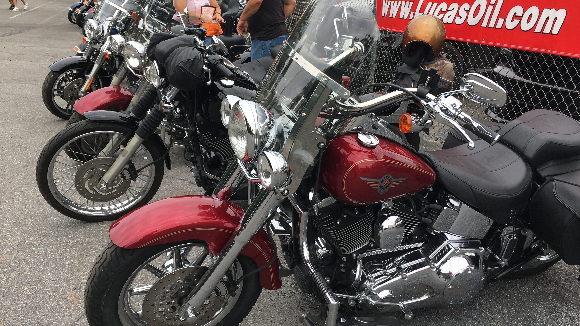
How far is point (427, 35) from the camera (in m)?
2.27
